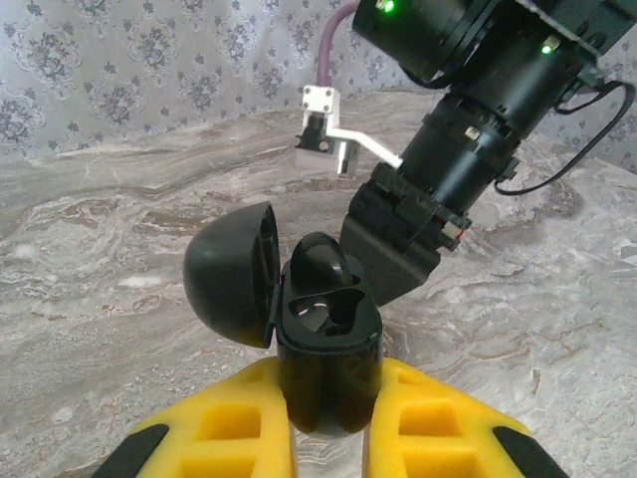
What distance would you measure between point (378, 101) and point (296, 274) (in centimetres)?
67.4

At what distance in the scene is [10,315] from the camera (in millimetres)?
288

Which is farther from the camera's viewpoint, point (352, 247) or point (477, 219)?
point (477, 219)

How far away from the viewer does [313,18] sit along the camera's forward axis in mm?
606

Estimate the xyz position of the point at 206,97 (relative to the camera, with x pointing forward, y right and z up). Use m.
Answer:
(0.568, -0.171, 0.208)

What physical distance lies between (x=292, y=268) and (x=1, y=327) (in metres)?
0.301

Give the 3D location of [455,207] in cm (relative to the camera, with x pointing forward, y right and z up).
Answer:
(23.9, 8.1, 2.0)

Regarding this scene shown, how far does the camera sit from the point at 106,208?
1.293 feet

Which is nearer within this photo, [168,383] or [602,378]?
[168,383]

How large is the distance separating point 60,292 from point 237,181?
0.702 feet

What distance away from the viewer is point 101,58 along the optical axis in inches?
18.12

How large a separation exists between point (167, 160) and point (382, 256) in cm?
34.8

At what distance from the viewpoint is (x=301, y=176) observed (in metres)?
0.479

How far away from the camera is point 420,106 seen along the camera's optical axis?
0.707 meters

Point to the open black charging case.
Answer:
[327,339]

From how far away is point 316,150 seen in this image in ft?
0.834

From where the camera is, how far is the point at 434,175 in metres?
0.233

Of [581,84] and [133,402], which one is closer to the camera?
[581,84]
